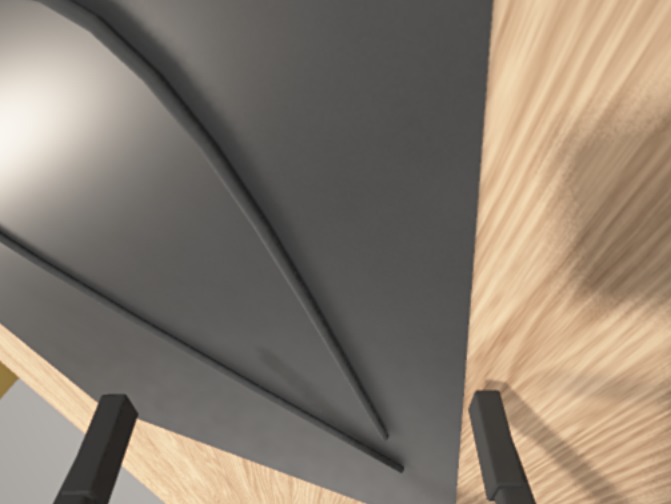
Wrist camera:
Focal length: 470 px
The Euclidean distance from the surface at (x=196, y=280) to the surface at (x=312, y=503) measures 27 cm.
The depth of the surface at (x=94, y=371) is 29 cm.
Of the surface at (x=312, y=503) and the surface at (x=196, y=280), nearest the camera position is the surface at (x=196, y=280).
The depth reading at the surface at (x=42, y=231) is 16 cm.
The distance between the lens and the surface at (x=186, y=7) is 8 cm.
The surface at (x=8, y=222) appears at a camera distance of 17 cm.
